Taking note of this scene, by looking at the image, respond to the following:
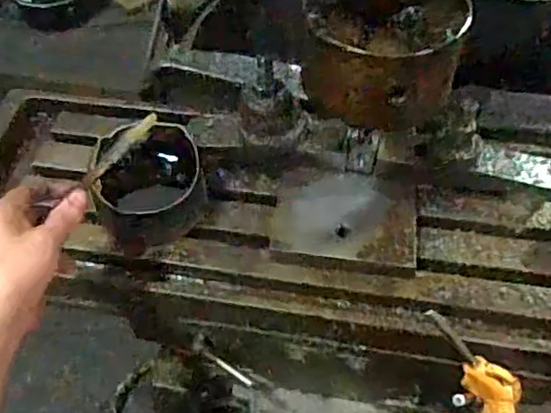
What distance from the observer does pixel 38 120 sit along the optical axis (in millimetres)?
680

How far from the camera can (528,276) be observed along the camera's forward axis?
0.55 meters

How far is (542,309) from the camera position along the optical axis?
52.5 cm

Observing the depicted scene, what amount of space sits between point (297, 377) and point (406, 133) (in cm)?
28.4

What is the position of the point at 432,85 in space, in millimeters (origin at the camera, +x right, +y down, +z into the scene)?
(138, -108, 547)

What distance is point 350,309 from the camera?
0.53 m

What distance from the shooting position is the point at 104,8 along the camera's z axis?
4.919 ft

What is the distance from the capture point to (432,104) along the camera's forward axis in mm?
553

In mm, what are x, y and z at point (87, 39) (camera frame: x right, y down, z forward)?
(-458, -401, 1428)

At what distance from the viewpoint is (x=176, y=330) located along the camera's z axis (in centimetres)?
57.7

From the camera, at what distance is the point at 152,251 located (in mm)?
556

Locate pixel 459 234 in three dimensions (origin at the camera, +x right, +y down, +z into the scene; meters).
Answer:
(0.169, 0.026, 0.567)

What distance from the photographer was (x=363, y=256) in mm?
537
